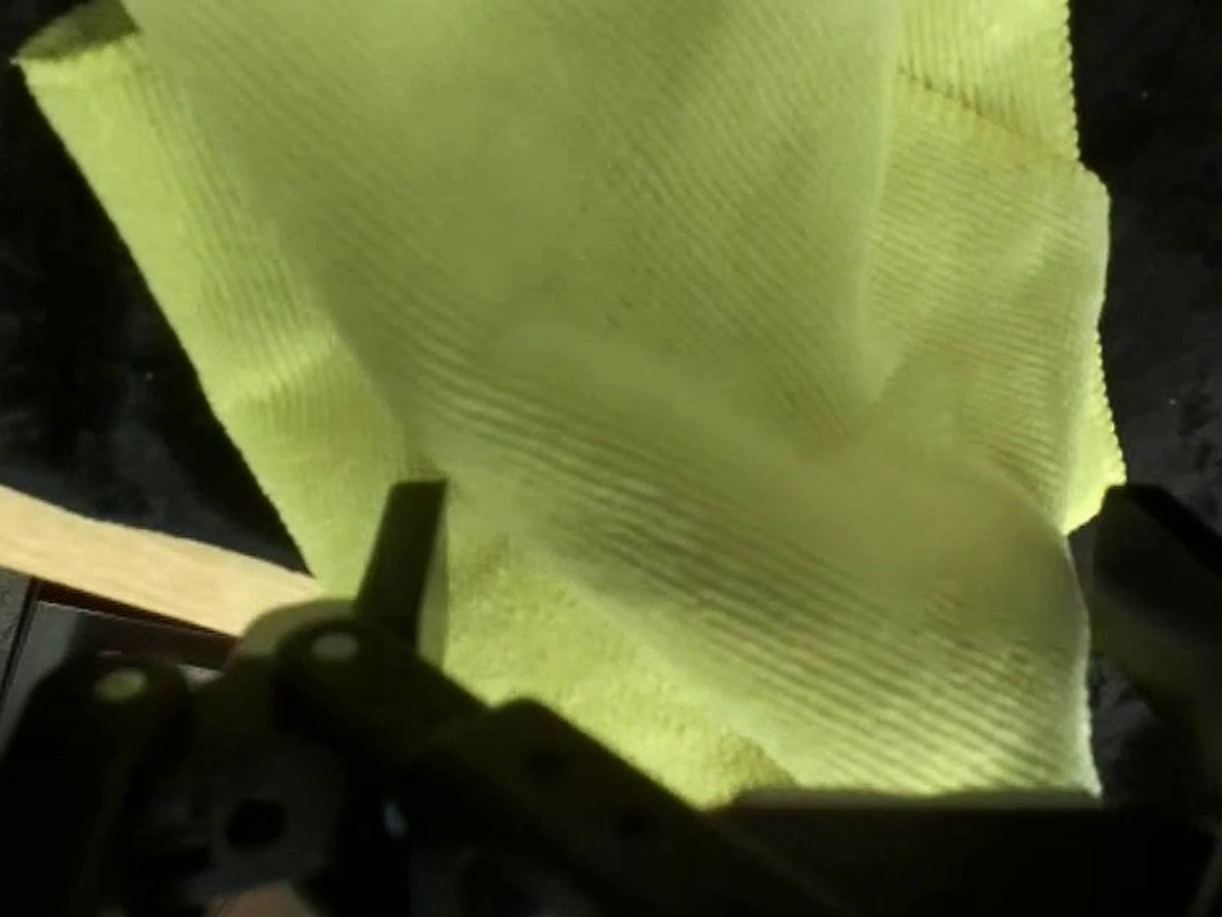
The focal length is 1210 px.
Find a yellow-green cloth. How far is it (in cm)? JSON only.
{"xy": [560, 102], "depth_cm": 14.9}
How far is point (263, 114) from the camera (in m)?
0.142
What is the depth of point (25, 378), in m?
0.187
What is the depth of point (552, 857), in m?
0.081
